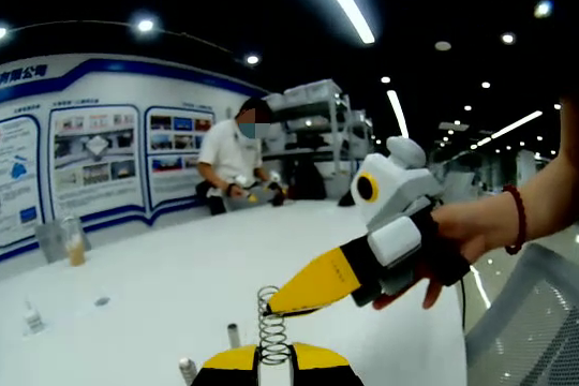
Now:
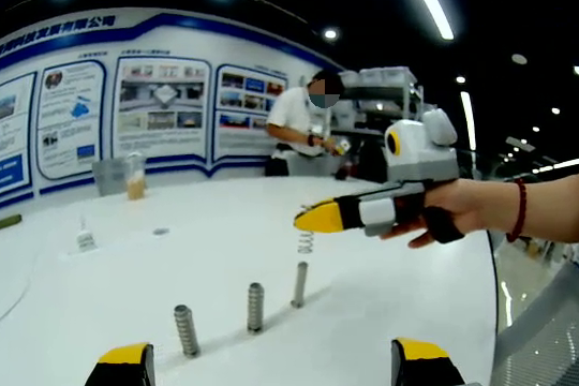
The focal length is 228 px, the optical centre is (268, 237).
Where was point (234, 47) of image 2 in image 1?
[159, 87]
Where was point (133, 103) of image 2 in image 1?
[67, 158]
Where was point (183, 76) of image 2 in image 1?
[113, 124]
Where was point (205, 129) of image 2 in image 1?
[139, 176]
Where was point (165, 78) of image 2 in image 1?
[96, 129]
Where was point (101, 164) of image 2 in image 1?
[44, 227]
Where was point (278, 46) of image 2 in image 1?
[202, 80]
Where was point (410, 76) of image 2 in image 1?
[334, 88]
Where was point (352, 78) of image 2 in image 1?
[277, 101]
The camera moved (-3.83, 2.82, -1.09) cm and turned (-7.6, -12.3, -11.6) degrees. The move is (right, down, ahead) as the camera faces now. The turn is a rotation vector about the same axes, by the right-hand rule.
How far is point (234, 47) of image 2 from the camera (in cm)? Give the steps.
In image 1: (159, 87)
Lens distortion: too large to triangulate
Depth by eye ≈ 181.3 cm
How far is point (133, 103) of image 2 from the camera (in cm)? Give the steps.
In image 1: (67, 158)
Lens distortion: too large to triangulate
Depth by eye ≈ 151.0 cm
